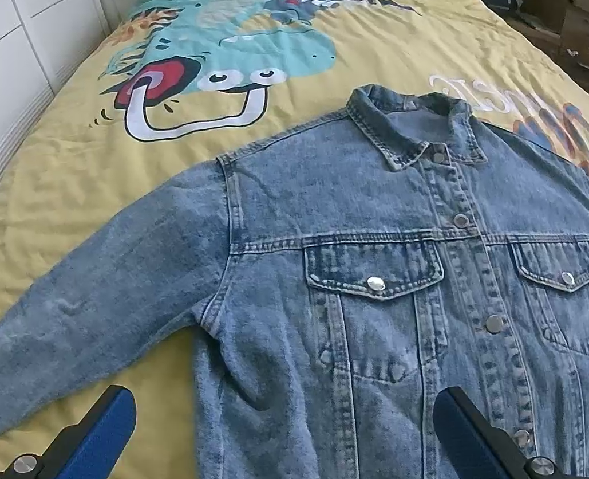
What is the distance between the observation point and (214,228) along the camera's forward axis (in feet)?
1.123

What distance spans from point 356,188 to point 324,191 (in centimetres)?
3.5

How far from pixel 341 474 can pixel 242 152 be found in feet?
1.180

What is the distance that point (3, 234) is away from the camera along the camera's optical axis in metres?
0.410

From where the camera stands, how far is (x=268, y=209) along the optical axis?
0.360m

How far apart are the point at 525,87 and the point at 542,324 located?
0.548m

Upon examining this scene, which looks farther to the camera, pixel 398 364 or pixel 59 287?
pixel 59 287

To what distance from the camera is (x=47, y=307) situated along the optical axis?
0.318 meters

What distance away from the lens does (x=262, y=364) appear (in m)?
0.268

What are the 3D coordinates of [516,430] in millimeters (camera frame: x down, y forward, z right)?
(144, 209, 180)

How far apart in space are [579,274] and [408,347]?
0.739 ft

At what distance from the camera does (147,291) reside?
1.034ft

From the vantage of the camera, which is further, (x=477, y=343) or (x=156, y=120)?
(x=156, y=120)

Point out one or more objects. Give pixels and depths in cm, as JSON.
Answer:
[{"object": "bed", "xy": [62, 141], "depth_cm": 54.6}, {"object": "turquoise cartoon dinosaur", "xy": [245, 49], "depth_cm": 66.6}]

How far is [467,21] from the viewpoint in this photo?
0.846 m

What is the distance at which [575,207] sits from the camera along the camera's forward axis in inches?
13.59

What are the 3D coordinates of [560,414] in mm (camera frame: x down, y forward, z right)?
(138, 209, 231)

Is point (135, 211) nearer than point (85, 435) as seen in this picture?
No
